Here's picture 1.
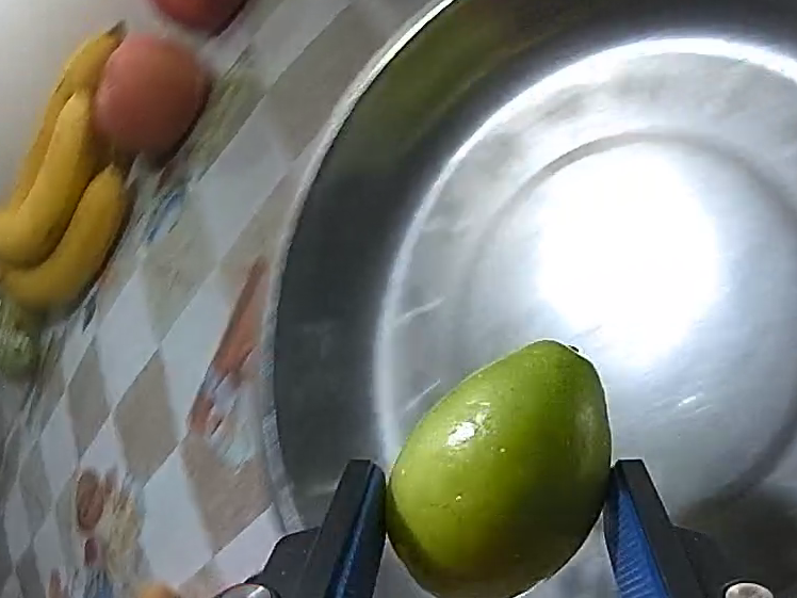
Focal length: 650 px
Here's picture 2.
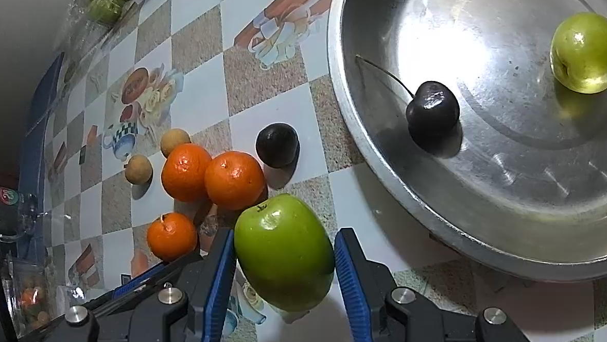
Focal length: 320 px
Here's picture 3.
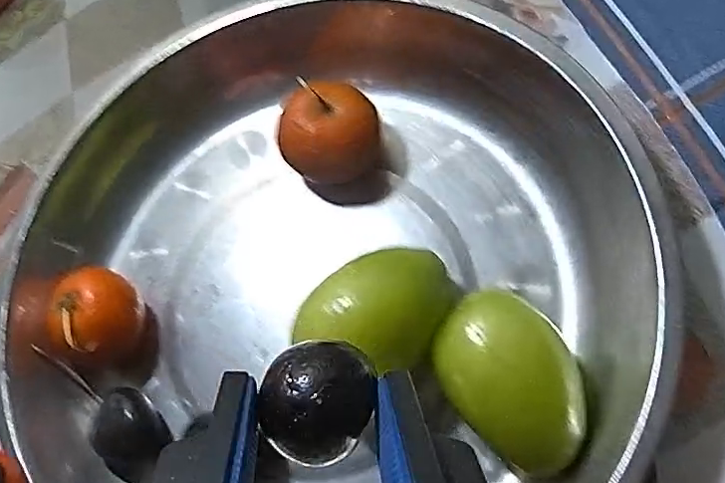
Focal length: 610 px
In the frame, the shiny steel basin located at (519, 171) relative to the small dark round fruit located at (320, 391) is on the right.
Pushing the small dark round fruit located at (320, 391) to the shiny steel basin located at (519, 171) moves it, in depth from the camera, farther
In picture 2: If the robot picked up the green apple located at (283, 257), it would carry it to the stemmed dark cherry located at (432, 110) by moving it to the right in the frame.
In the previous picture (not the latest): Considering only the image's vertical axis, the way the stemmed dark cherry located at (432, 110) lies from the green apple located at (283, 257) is up.
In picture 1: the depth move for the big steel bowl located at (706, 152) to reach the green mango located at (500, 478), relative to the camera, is closer
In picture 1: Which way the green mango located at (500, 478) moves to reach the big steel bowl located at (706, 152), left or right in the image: right.
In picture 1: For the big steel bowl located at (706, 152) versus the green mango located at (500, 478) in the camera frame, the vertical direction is up.
